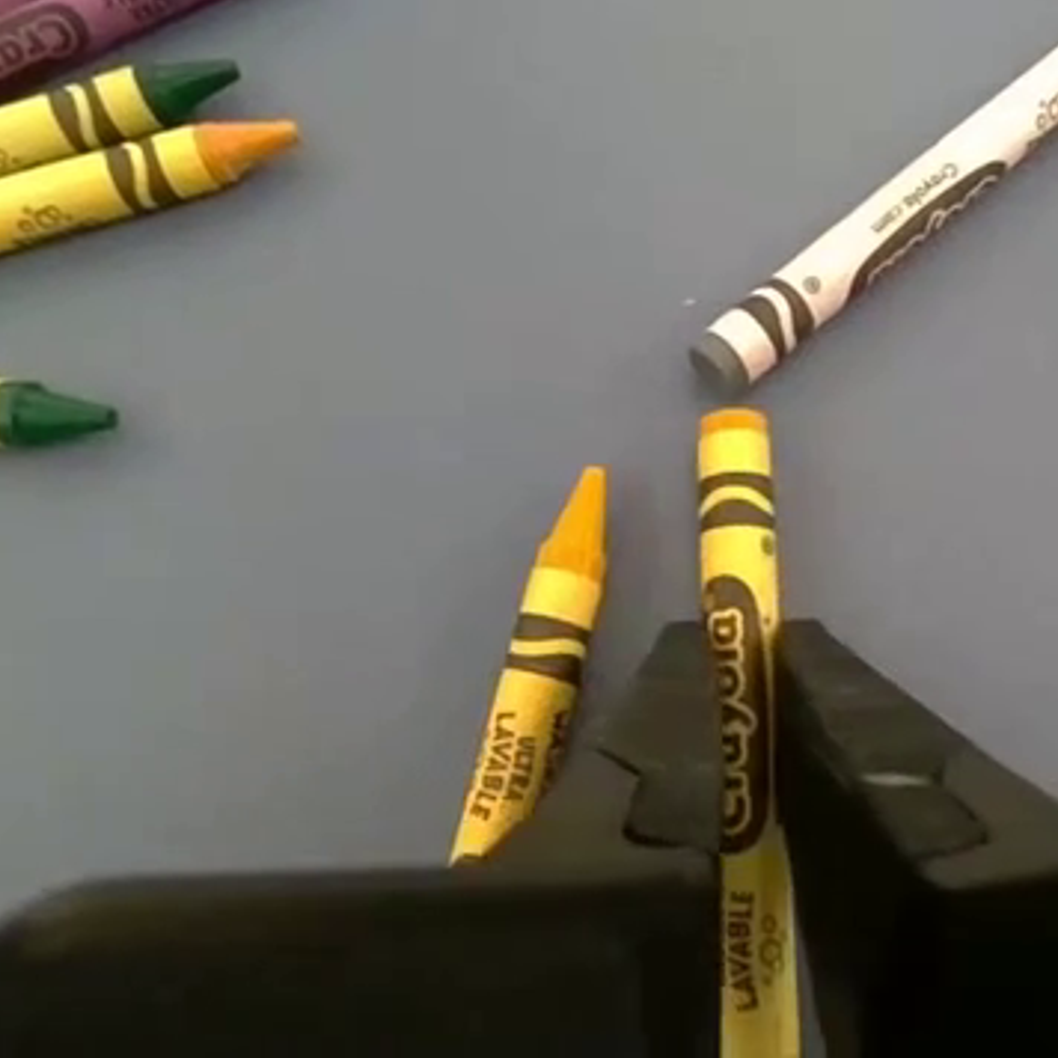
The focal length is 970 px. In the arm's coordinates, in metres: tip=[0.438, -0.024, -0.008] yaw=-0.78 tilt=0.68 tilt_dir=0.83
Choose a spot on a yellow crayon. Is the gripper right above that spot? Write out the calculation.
Yellow crayon: at (732, 524)
Going straight down, the gripper lands at: (750, 683)
Gap right in the picture ~ -0.003 m
Gap up in the picture ~ 0.016 m
Picture right, in the arm's axes = (cos(yaw), sin(yaw)) = (cos(-0.78), sin(-0.78)) = (0.711, -0.703)
Picture up, in the arm's axes = (-sin(yaw), cos(yaw)) = (0.703, 0.711)
Move = gap right * picture right + gap up * picture up = -0.003 * (0.711, -0.703) + 0.016 * (0.703, 0.711) = (0.009, 0.013) m
Goal = tip + move = (0.438, -0.024) + (0.009, 0.013) = (0.447, -0.011) m
Distance to move = sqrt(0.009**2 + 0.013**2) = 0.016 m
Lined up (within 0.02 m)? 0.016 < 0.02, so yes
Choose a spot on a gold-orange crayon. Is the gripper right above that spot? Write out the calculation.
Gold-orange crayon: at (536, 658)
Going straight down, the gripper lands at: (750, 683)
Gap right in the picture ~ -0.024 m
Gap up in the picture ~ 0.002 m
Picture right, in the arm's axes = (cos(yaw), sin(yaw)) = (cos(-0.78), sin(-0.78)) = (0.711, -0.703)
Picture up, in the arm's axes = (-sin(yaw), cos(yaw)) = (0.703, 0.711)
Move = gap right * picture right + gap up * picture up = -0.024 * (0.711, -0.703) + 0.002 * (0.703, 0.711) = (-0.016, 0.018) m
Goal = tip + move = (0.438, -0.024) + (-0.016, 0.018) = (0.422, -0.006) m
Distance to move = sqrt((-0.016)**2 + 0.018**2) = 0.024 m
Lined up (within 0.02 m)? 0.024 >= 0.02, so no
